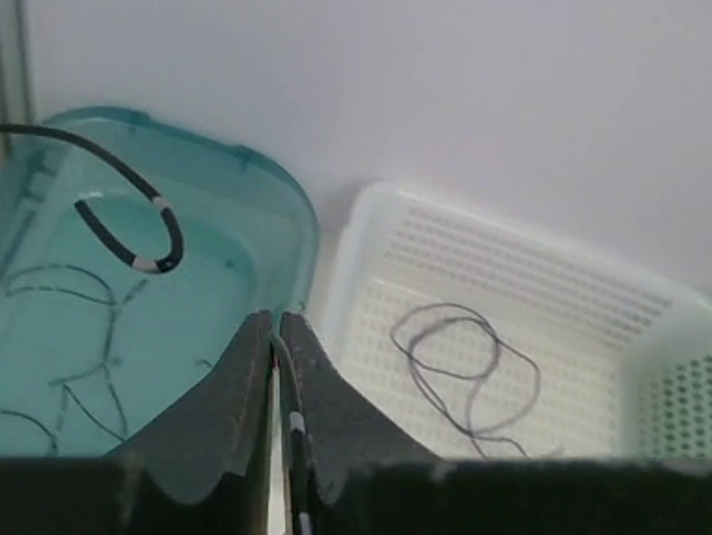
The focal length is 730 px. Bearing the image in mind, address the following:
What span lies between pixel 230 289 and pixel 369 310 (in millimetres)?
127

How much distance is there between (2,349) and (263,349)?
1.654 feet

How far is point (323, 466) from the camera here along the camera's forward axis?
74 millimetres

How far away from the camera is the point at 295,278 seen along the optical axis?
0.581 metres

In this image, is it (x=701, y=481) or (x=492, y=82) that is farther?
(x=492, y=82)

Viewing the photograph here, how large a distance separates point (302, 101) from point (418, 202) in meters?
0.132

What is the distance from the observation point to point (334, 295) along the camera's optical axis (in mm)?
548

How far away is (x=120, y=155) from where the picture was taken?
0.629 m

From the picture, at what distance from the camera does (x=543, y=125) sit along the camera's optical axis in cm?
53.6

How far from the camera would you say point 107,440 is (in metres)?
0.542

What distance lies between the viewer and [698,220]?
1.948ft

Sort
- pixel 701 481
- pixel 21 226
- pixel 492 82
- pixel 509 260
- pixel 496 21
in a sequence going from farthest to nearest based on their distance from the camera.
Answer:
pixel 509 260 → pixel 21 226 → pixel 492 82 → pixel 496 21 → pixel 701 481

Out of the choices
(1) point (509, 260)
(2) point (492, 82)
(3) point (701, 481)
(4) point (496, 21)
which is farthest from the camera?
(1) point (509, 260)

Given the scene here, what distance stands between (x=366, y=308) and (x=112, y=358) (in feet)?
0.740

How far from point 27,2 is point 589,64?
15.74 inches

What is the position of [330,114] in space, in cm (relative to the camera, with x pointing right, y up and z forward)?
(-2.0, 11.8, 56.5)

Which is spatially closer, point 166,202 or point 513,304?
point 166,202

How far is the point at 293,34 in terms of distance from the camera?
502 millimetres

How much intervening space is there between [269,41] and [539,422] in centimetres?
40.1

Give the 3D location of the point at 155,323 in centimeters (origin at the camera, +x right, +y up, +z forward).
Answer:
(-16.7, -4.6, 59.7)

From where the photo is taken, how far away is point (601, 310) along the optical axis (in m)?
0.687

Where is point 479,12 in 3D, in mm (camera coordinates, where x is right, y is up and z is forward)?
(77, 160, 462)

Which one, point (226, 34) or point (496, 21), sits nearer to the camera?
point (496, 21)
